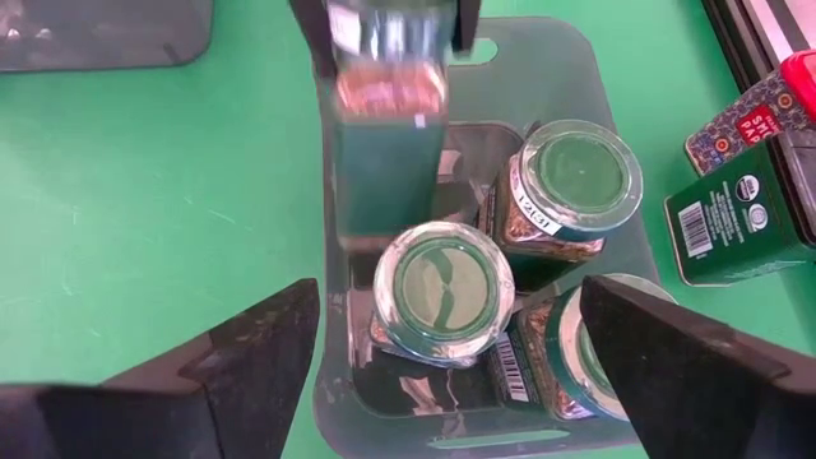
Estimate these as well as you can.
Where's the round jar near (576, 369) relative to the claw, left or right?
right

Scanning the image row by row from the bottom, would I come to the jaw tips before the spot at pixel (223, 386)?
no

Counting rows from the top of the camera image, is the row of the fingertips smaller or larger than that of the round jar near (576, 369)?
smaller

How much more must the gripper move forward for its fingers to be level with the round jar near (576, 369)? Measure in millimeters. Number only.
6

